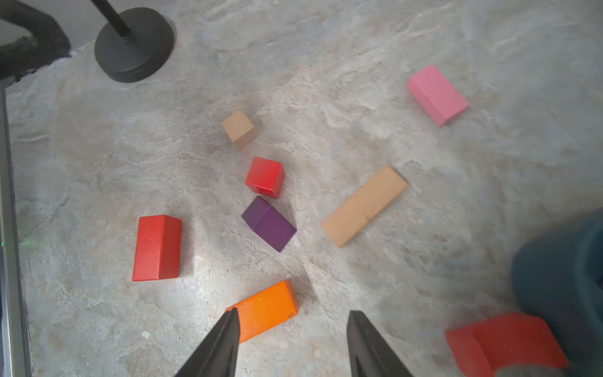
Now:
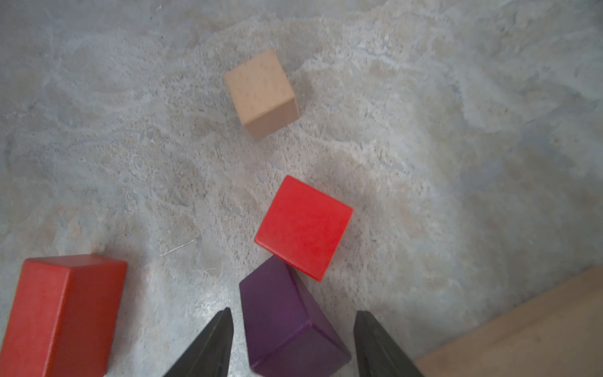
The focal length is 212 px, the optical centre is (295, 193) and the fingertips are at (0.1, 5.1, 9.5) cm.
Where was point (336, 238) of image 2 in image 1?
[276, 174]
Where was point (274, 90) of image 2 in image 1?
[245, 125]
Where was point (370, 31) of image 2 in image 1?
[284, 94]
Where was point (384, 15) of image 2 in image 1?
[289, 86]
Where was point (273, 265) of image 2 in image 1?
[255, 200]
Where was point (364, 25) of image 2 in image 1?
[281, 92]
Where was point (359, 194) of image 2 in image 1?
[289, 163]
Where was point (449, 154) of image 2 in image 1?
[324, 140]
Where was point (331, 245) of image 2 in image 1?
[275, 177]
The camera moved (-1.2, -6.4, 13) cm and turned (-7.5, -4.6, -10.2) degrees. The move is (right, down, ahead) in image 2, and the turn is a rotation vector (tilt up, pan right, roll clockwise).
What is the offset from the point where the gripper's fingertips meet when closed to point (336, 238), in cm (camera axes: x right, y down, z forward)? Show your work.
Match in image 1: (276, 174)
Lens distortion: small
Corrected for the turn = (276, 174) rotated by (7.5, 4.6, 10.2) degrees = (299, 144)
Parallax in y = 144 - 238 = -94 px
Pixels from centre = 144 - 193 = -49 px
Depth = (focal length * move down - pixels from centre * move ahead) / parallax = (212 * (-6.4) - (-49) * 13) / (-94) = (-1356.8 - (-637)) / (-94) = -719.8 / (-94) = 7.7 cm
Right of the camera = (x - centre x) * depth / focal length = (336 - 295) * 7.7 / 212 = 1.5 cm
Down from the camera = (y - centre y) * depth / focal length = (238 - 193) * 7.7 / 212 = 1.6 cm
From the fingertips = (right, down, depth) - fingertips = (1.5, 1.6, 7.7) - (0.1, 5.1, 9.5) = (1.4, -3.5, -1.8) cm
Between the fingers? no
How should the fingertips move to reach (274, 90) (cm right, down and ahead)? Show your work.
Match in image 1: (245, 125)
Lens distortion: small
Corrected for the turn = (245, 125) rotated by (7.5, 4.6, 10.2) degrees = (276, 87)
Parallax in y = 87 - 90 = -3 px, too small to triangulate
Depth: about 10.5 cm
Right of the camera: about -1.0 cm
Down from the camera: about -4.8 cm
From the fingertips = (right, down, depth) - fingertips = (-1.0, -4.8, 10.5) - (0.1, 5.1, 9.5) = (-1.1, -9.9, 1.0) cm
Between the fingers? no
